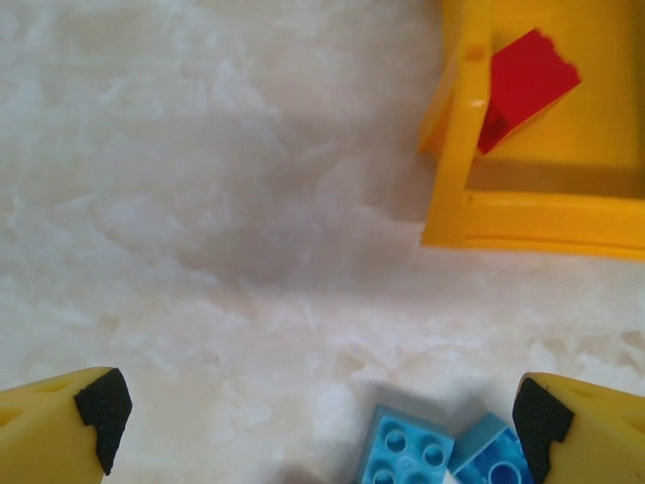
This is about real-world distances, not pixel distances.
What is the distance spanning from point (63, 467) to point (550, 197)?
16.9cm

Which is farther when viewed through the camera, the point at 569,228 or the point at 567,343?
the point at 567,343

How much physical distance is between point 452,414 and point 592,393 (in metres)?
0.116

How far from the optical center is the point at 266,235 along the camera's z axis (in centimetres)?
19.9

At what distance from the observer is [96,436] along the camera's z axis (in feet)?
0.272

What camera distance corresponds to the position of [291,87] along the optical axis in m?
0.211

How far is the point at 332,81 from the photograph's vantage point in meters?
0.210

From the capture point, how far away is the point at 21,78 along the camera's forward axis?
0.719 ft

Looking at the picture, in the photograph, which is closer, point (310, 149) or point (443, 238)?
point (443, 238)

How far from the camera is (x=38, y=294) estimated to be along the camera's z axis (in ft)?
0.656

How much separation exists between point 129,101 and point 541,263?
23.0cm

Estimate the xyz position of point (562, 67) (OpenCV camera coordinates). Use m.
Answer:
(0.107, -0.077, 0.170)

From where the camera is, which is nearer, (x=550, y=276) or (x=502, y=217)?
(x=502, y=217)

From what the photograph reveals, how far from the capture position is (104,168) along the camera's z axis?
0.209 meters

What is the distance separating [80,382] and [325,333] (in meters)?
0.123

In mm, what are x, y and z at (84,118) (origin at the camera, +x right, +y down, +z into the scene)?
(-126, -69, 214)

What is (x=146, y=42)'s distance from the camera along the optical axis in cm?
21.9
